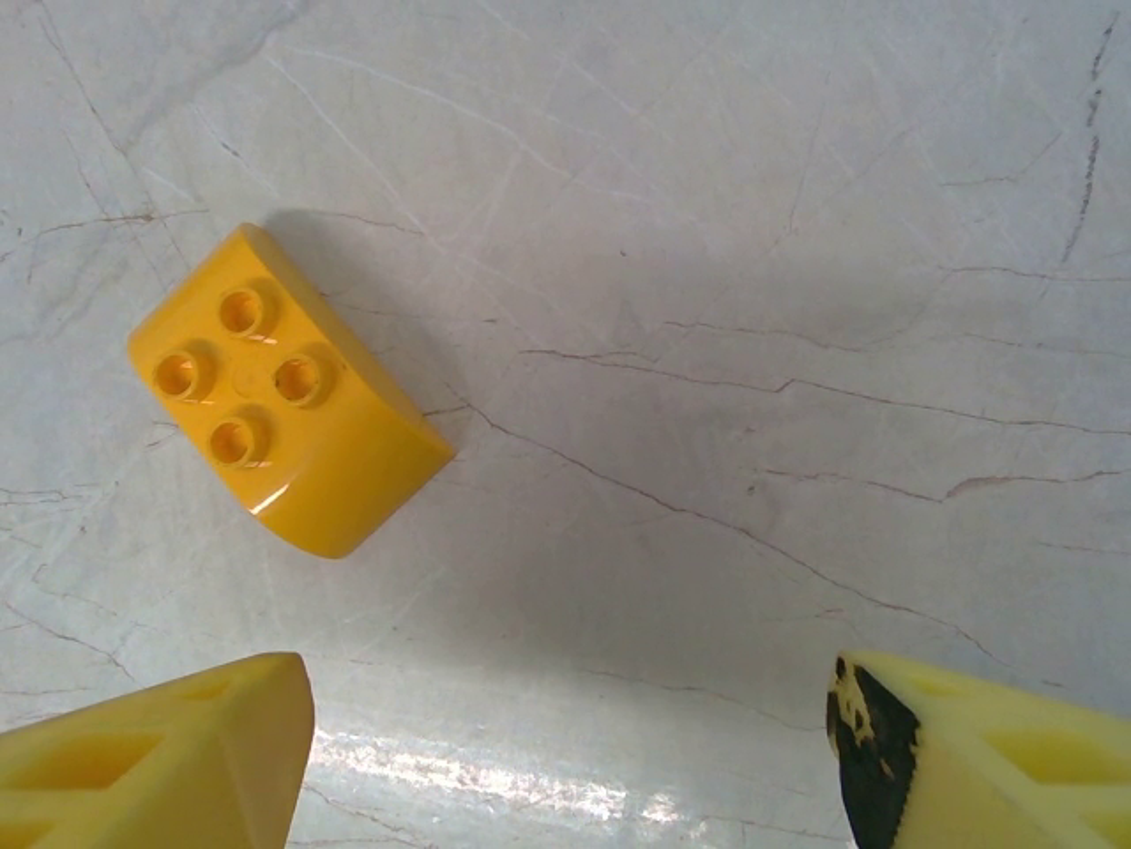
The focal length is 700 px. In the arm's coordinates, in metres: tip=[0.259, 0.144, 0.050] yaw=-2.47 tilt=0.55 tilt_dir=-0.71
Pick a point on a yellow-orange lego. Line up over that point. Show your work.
Yellow-orange lego: pixel (280, 397)
Going straight down, the gripper lands at: (592, 628)
Gap right in the picture ~ -0.050 m
Gap up in the picture ~ 0.043 m
Picture right, in the arm's axes = (cos(yaw), sin(yaw)) = (cos(-2.47), sin(-2.47)) = (-0.783, -0.622)
Picture up, in the arm's axes = (-sin(yaw), cos(yaw)) = (0.622, -0.783)
Move = gap right * picture right + gap up * picture up = -0.050 * (-0.783, -0.622) + 0.043 * (0.622, -0.783) = (0.066, -0.003) m
Target = tip + move = (0.259, 0.144) + (0.066, -0.003) = (0.325, 0.141) m
Length of the move = sqrt(0.066**2 + (-0.003)**2) = 0.066 m
Lined up already (within 0.02 m)? 0.066 >= 0.02, so no
